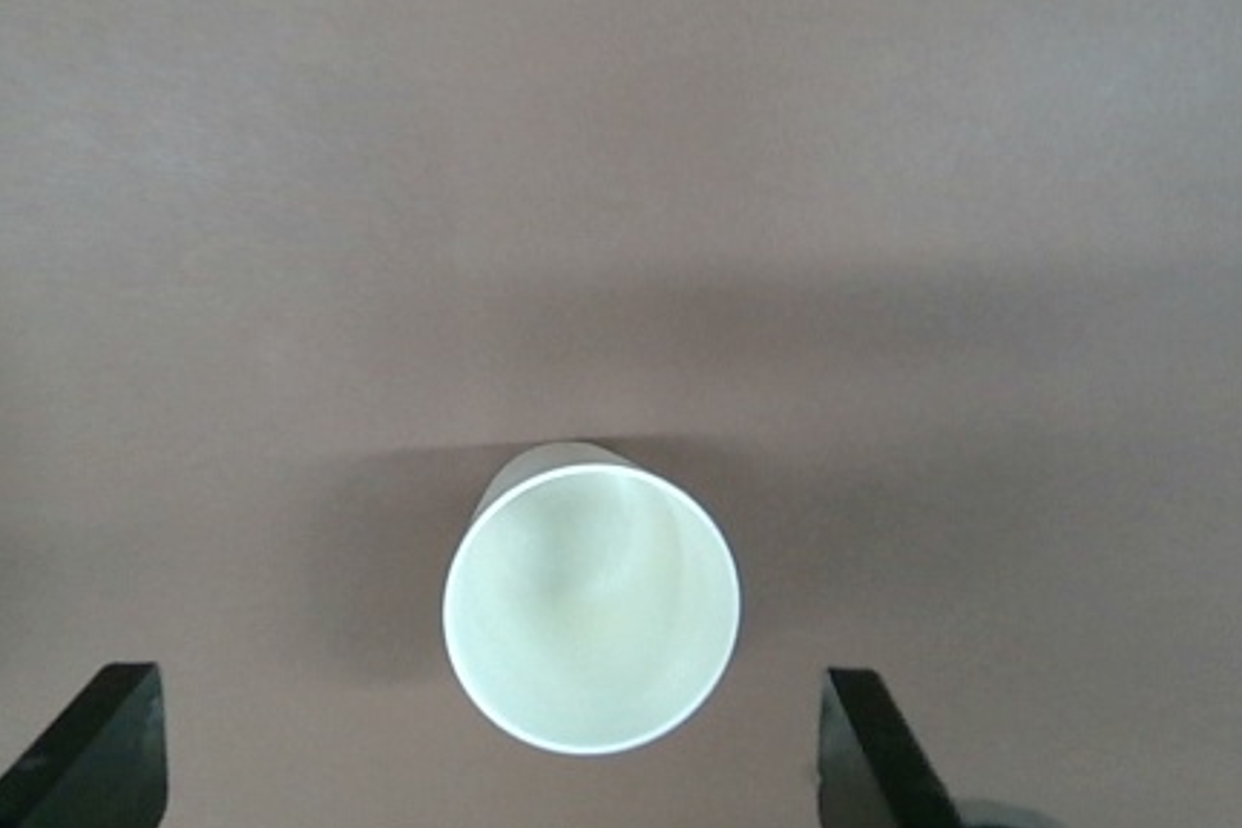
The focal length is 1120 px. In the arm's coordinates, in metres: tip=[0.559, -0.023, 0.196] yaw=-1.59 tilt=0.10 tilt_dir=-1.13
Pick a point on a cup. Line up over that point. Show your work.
Cup: pixel (593, 582)
Where the gripper would land: (477, 509)
Gap right in the image ≈ 0.038 m
Gap up in the image ≈ -0.037 m
Image right, in the arm's axes = (cos(yaw), sin(yaw)) = (cos(-1.59), sin(-1.59)) = (-0.019, -1.000)
Image up, in the arm's axes = (-sin(yaw), cos(yaw)) = (1.000, -0.019)
Move = gap right * image right + gap up * image up = 0.038 * (-0.019, -1.000) + (-0.037) * (1.000, -0.019) = (-0.038, -0.037) m
New position = tip + move = (0.559, -0.023) + (-0.038, -0.037) = (0.521, -0.060) m
Length of the move = sqrt((-0.038)^2 + (-0.037)^2) = 0.053 m
Lined up to begin with (within 0.02 m)? 0.053 >= 0.02, so no
